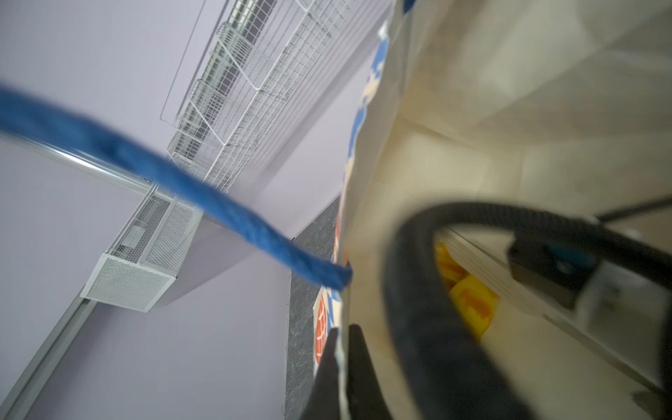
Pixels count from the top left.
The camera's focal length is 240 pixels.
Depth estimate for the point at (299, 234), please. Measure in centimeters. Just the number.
75.1
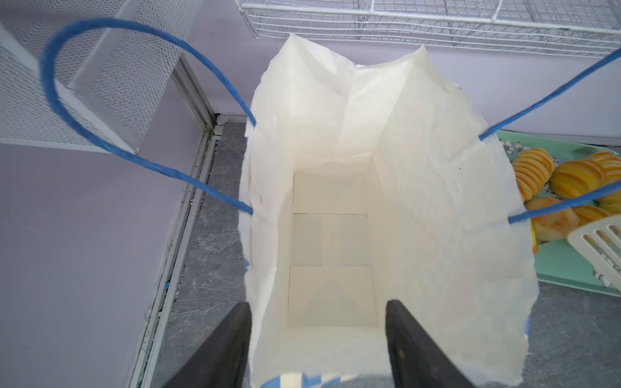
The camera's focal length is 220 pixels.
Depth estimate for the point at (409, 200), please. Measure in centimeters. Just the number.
24.8
